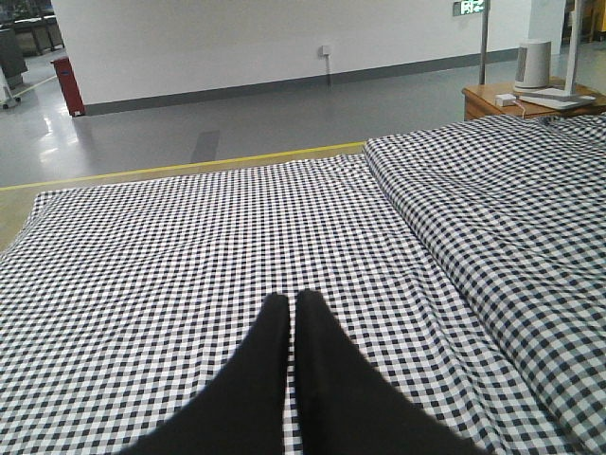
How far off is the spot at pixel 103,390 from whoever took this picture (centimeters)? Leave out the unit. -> 71.5
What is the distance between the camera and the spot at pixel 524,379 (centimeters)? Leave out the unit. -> 62.8
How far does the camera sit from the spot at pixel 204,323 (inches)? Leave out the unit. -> 32.3
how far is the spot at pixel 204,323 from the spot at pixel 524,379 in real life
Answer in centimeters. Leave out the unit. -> 49.8
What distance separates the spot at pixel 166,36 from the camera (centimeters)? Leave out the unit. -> 426.1
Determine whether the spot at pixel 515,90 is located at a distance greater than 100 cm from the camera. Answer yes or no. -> Yes.
